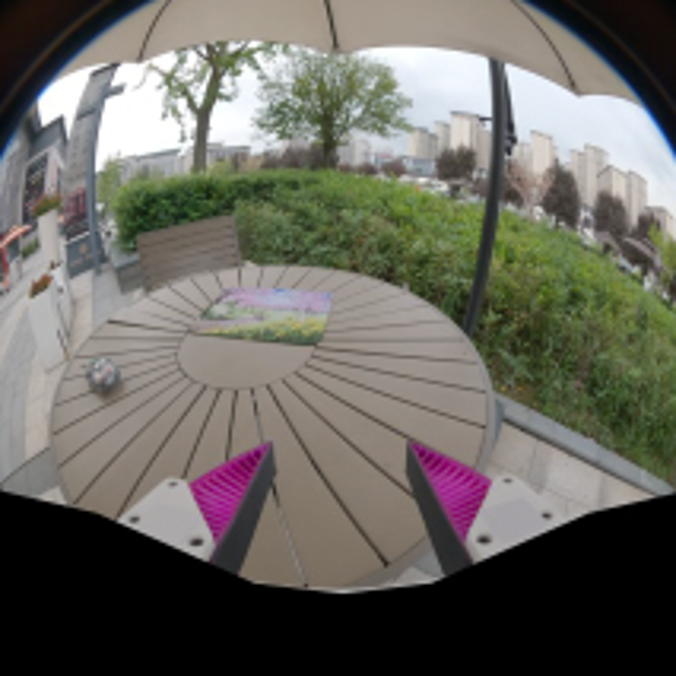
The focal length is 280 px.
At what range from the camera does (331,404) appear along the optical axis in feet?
1.171

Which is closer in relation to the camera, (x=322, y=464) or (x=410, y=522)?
(x=410, y=522)

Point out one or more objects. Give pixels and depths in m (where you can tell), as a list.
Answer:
- parasol pole [493,217]: 0.774 m
- wooden bench [185,249]: 1.083 m
- green hedge [464,258]
- small grey mouse [103,376]
- round slatted wooden table [338,433]: 0.320 m

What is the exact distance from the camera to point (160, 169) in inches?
149.13

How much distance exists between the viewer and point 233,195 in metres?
3.314

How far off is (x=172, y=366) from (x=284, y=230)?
7.893ft

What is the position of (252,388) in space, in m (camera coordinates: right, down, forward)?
(-0.121, 0.071, 0.375)

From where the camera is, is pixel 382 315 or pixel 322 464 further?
pixel 382 315

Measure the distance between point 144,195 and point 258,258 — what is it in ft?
6.017

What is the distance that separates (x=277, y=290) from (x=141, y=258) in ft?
2.729

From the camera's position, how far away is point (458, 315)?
1.667 meters

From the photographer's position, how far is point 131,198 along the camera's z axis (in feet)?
7.599

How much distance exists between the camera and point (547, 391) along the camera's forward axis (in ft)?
4.178

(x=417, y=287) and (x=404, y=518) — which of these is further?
(x=417, y=287)

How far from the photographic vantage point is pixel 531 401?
1.355 m

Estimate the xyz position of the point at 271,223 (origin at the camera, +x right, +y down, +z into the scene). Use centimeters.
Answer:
(-66.4, -113.5, 254.3)

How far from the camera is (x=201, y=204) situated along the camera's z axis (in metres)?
3.068

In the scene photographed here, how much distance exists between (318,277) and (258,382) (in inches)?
17.11
